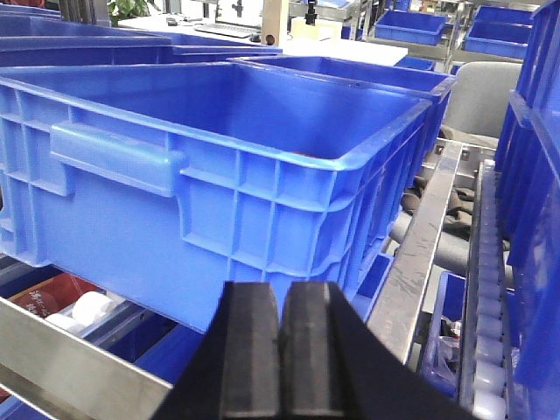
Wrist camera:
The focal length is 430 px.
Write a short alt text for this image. Blue plastic bins on metal rails, seen from a gripper
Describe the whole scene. A large blue plastic bin sits on metal rails, with other blue bins behind it, beside it and on a lower level. Some white and reddish items are partly visible below it on the left, and a strip of rollers runs along the right side. Two dark gripper fingers reach up from the bottom of the view.
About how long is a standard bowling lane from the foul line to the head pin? About 60 feet (18 metres)
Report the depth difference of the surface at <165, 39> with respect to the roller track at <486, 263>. About 17 cm.
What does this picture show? It shows a big blue plastic bin resting on a metal frame, with more blue bins around it and dark gripper fingers at the bottom edge.
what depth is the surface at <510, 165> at About 66 cm.
